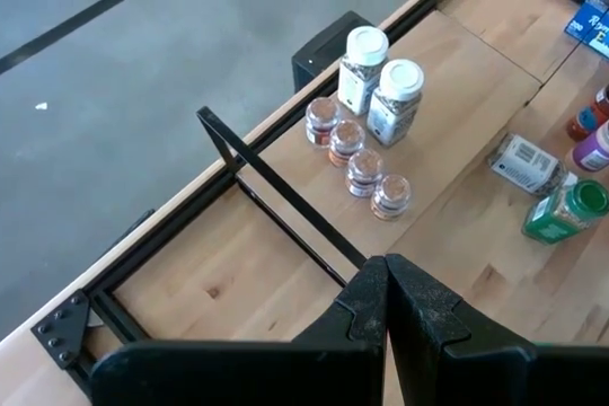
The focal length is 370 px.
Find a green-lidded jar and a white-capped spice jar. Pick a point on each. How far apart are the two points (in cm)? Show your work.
Green-lidded jar: at (572, 209), depth ≈ 39.9 cm
White-capped spice jar: at (396, 96), depth ≈ 38.0 cm
Difference in the image plane ≈ 22.9 cm
Depth difference = 39.9 - 38.0 = 1.9 cm
Total distance = √(difference in the image plane² + depth difference²) = √(22.9² + 1.9²) = 23.0 cm
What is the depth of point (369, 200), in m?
0.45
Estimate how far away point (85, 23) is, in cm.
167.8
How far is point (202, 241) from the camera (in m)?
0.47
